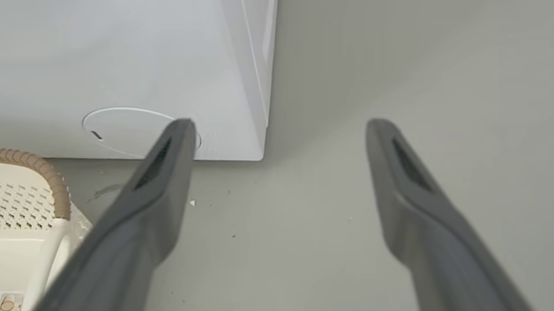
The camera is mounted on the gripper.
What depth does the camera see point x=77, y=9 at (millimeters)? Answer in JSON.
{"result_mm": 275}

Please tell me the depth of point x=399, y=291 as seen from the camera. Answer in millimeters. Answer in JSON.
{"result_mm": 434}

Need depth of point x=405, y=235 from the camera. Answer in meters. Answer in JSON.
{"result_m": 0.088}

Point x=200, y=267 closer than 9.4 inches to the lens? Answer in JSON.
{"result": false}

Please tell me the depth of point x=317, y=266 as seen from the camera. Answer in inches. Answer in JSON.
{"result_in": 17.8}

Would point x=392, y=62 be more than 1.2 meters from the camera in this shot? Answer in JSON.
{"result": false}

